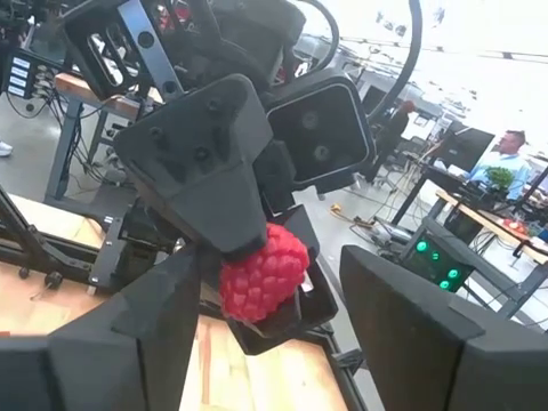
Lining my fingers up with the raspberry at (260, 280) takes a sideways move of 0.002 meters left.
